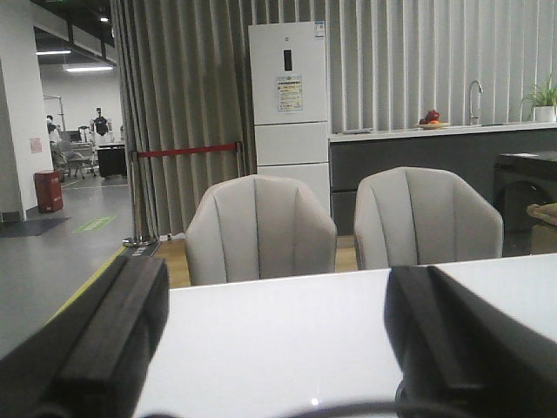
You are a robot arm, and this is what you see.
| the spot at (203, 215) observed depth | 1.35 m |
| farther from lens, the spot at (395, 208) or the spot at (510, 346) | the spot at (395, 208) |
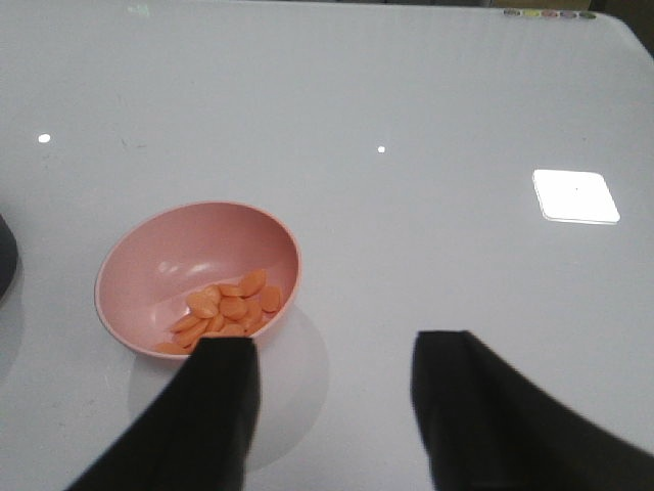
| the spot at (132, 336) observed depth | 0.34 m |
| farther from lens, the spot at (167, 248) or the spot at (569, 124) | the spot at (569, 124) |
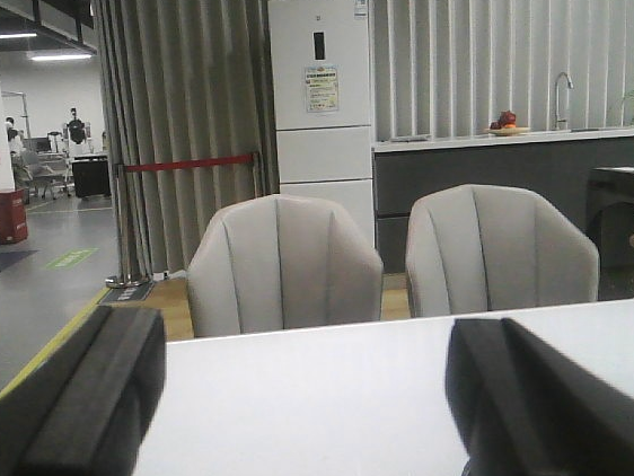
| the spot at (333, 68) observed depth | 3.20 m |
| farther from lens, the spot at (469, 428) or the spot at (412, 263) | the spot at (412, 263) |
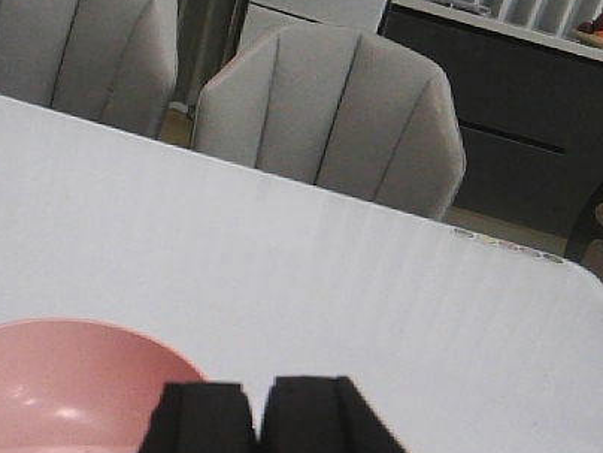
| the spot at (593, 378) observed depth | 0.66 m |
| farther from lens, the spot at (211, 171) or the spot at (24, 6) | the spot at (24, 6) |
